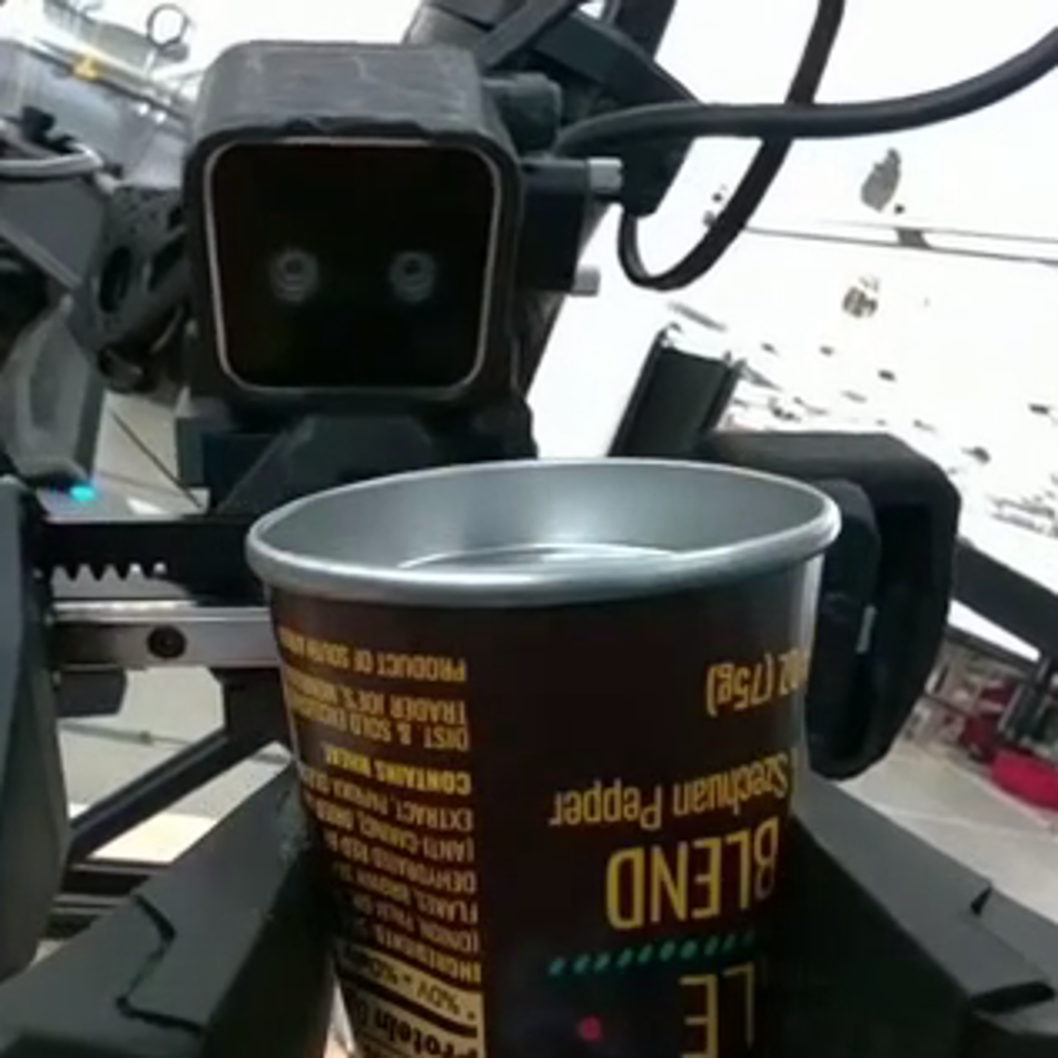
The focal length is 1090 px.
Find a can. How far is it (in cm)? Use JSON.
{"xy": [539, 615], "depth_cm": 7.1}
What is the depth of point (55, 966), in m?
0.066
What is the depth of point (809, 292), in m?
4.516
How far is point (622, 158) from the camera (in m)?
0.230
